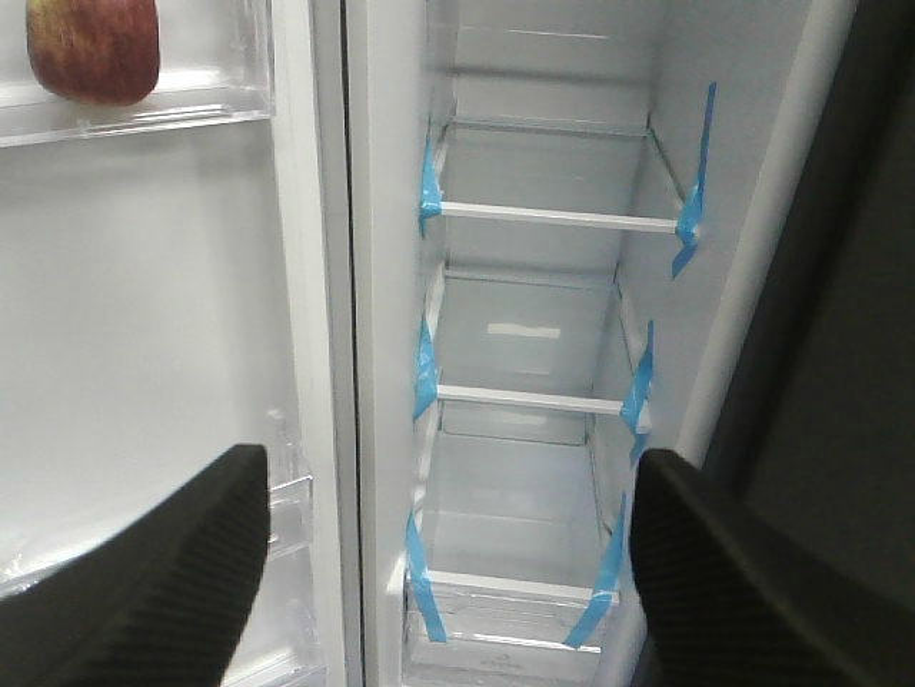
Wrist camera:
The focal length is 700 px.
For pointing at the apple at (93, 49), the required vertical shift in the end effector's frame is up.
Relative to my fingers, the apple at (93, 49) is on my left.
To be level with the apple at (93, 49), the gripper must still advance 27.5 cm.
